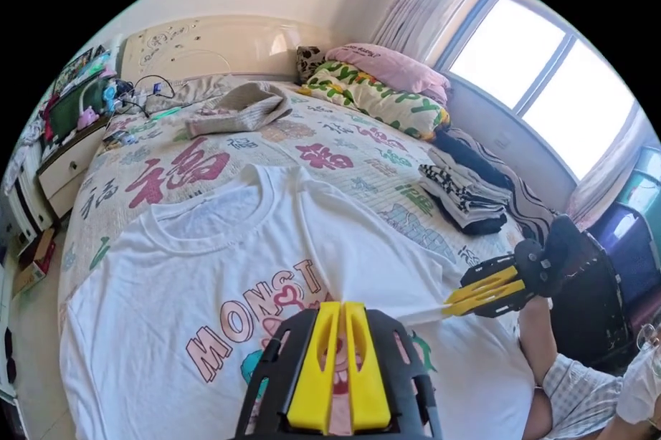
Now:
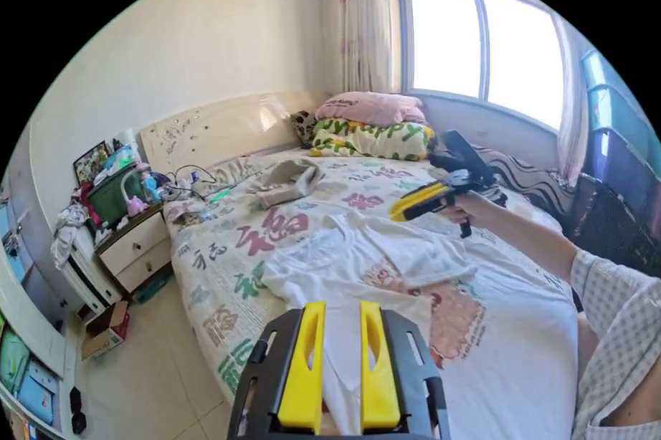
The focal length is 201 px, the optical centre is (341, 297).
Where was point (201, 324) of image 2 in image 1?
[59, 305]
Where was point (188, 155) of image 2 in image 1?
[164, 65]
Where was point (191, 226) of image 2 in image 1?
[110, 151]
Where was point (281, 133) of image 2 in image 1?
[280, 62]
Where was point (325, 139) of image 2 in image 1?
[324, 80]
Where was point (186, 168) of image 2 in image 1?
[148, 79]
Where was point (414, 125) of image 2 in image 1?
[431, 102]
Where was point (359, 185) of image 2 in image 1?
[332, 136]
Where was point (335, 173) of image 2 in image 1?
[313, 115]
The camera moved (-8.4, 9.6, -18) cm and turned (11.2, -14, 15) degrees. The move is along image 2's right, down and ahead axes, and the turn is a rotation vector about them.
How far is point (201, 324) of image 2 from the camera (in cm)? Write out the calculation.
In image 1: (59, 305)
Lens distortion: too large to triangulate
Depth ~ 36.7 cm
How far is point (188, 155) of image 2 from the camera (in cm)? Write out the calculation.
In image 1: (164, 65)
Lens distortion: too large to triangulate
Depth ~ 107.6 cm
